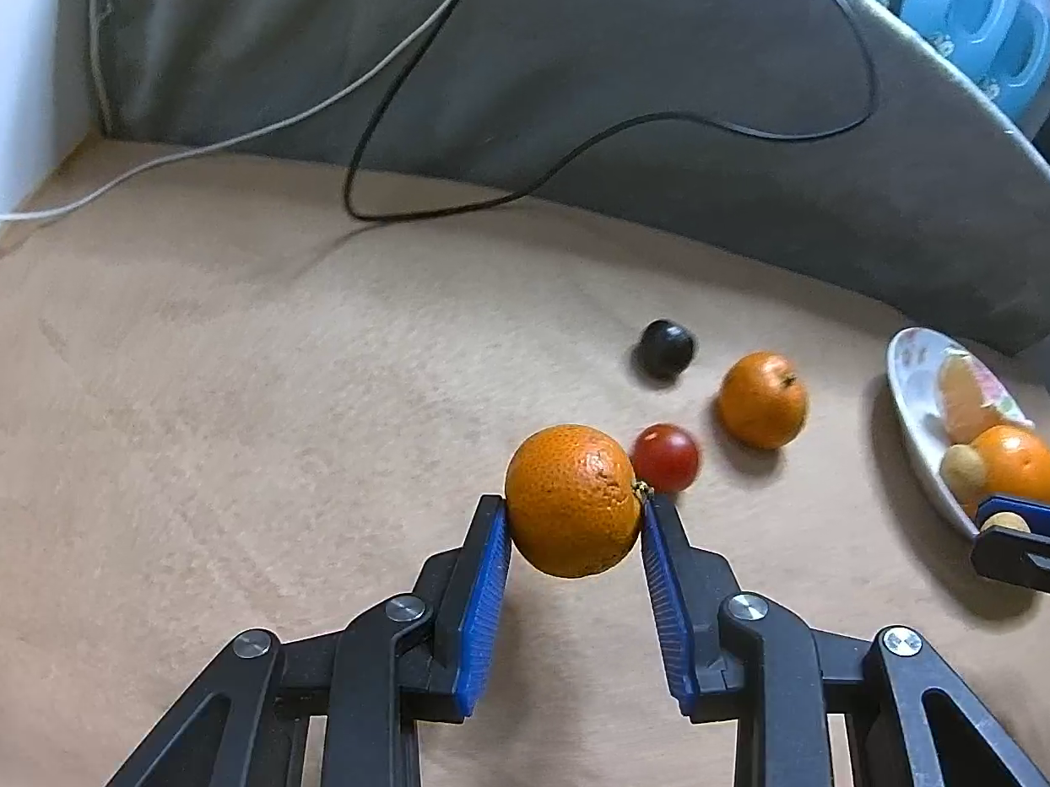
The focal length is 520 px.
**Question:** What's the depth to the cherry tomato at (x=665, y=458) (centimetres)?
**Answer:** 17.5 centimetres

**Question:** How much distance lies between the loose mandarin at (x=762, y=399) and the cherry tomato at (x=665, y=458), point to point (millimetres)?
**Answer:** 53 millimetres

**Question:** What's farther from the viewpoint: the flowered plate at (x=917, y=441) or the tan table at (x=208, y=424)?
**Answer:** the flowered plate

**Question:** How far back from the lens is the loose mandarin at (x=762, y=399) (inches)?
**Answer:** 7.8 inches

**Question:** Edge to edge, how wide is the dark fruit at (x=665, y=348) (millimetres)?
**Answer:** 25 millimetres

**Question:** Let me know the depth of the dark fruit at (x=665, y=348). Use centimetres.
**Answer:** 21.5 centimetres

